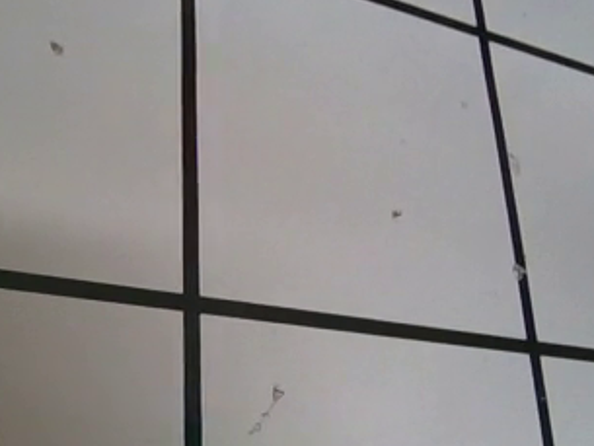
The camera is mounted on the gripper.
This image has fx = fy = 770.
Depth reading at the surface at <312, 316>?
7.0 inches
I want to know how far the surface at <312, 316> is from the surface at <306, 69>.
2.7 inches
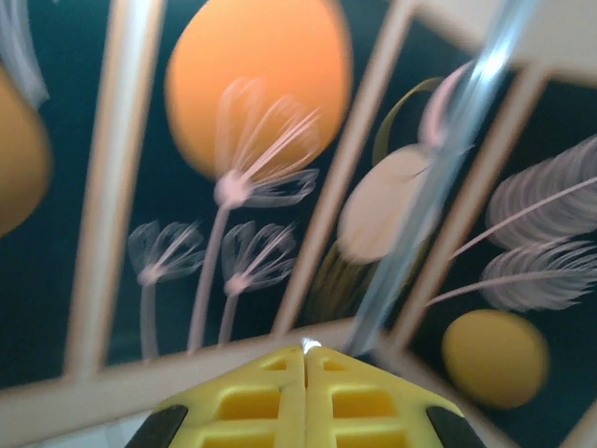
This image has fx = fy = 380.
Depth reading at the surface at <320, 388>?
2.8 inches
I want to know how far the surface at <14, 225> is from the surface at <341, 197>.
18.3 inches
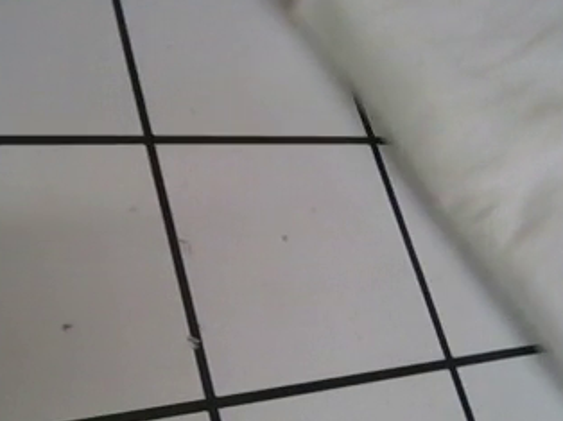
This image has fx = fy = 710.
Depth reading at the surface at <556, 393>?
11.2 inches
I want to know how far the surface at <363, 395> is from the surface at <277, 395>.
1.3 inches
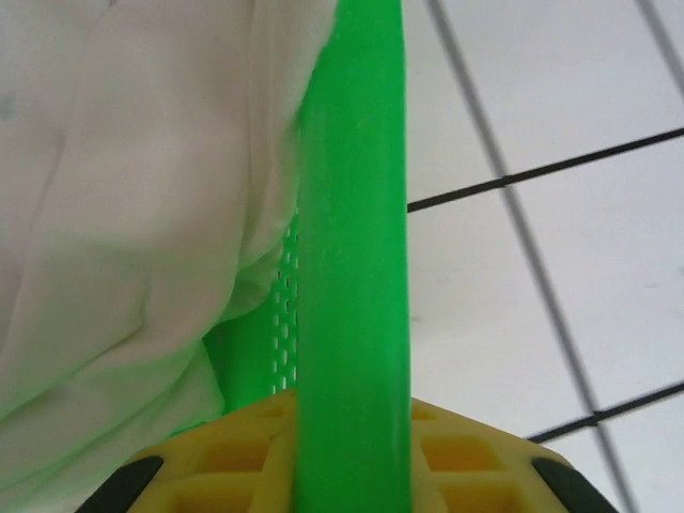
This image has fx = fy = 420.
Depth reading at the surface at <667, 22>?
7.8 inches
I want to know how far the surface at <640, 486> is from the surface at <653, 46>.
7.5 inches
